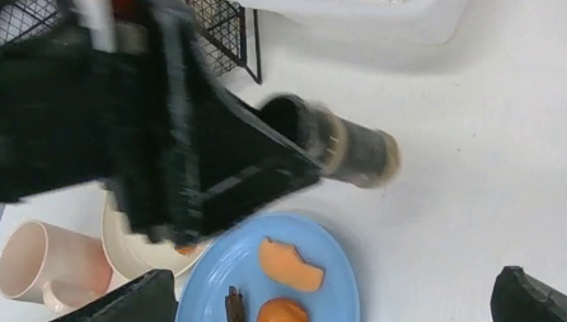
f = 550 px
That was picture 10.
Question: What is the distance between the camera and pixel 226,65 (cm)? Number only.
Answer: 66.1

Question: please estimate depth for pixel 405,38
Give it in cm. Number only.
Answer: 52.9

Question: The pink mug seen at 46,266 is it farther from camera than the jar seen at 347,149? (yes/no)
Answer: yes

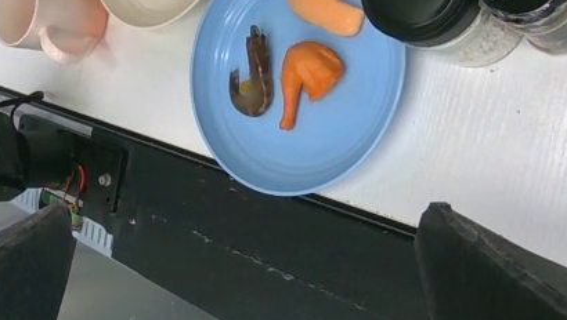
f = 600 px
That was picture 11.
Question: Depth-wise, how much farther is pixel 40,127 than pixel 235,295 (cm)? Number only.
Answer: 16.8

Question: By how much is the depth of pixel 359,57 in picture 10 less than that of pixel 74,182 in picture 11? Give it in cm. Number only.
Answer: 8.9

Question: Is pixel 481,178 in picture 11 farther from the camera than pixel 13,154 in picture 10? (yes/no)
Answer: yes

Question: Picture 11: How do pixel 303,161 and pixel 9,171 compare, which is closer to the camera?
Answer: pixel 303,161

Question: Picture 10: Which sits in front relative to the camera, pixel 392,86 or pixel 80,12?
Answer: pixel 80,12

